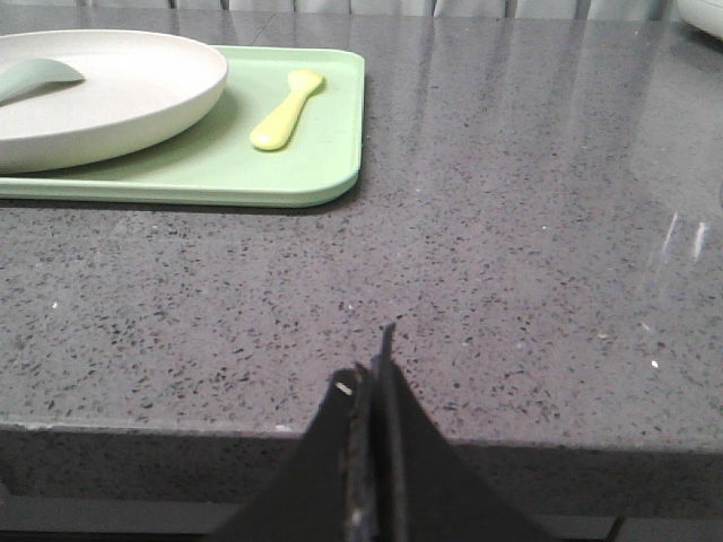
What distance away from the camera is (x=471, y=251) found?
0.26 m

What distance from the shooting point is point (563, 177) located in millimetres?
323

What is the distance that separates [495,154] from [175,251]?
0.20m

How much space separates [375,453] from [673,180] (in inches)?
11.80

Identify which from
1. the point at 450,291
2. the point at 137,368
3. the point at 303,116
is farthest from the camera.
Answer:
the point at 303,116

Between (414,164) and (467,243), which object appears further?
(414,164)

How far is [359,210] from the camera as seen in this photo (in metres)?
0.29

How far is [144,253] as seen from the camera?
251 millimetres

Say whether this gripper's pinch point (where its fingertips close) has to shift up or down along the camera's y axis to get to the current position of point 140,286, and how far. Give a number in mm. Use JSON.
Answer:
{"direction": "up", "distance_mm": 20}

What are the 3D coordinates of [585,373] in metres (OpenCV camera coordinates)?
(0.080, 0.040, 0.196)

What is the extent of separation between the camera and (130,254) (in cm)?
25.0

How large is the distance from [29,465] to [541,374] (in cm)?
17.2

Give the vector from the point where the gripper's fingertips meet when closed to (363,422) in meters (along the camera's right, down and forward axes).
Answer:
(-0.002, -0.005, -0.027)

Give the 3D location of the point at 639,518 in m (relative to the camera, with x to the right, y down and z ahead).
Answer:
(0.094, 0.087, 0.186)

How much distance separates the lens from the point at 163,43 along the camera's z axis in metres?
0.44

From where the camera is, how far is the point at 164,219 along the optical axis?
0.28 m

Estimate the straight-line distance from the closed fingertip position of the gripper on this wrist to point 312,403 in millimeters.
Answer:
69

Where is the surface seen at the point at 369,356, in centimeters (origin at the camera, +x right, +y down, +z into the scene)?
(0.4, 3.5, 20.0)

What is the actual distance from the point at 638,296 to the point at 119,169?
0.887 feet

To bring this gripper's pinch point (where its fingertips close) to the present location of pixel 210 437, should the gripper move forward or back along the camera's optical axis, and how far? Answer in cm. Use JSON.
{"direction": "forward", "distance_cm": 5.6}

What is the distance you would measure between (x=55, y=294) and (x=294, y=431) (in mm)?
121

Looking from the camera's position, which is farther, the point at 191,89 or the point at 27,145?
the point at 191,89

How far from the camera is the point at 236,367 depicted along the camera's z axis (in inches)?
7.65

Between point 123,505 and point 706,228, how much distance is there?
285 millimetres

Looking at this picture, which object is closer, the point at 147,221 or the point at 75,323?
the point at 75,323

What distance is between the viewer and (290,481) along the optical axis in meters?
0.07

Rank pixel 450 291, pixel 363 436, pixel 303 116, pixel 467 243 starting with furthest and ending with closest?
pixel 303 116, pixel 467 243, pixel 450 291, pixel 363 436
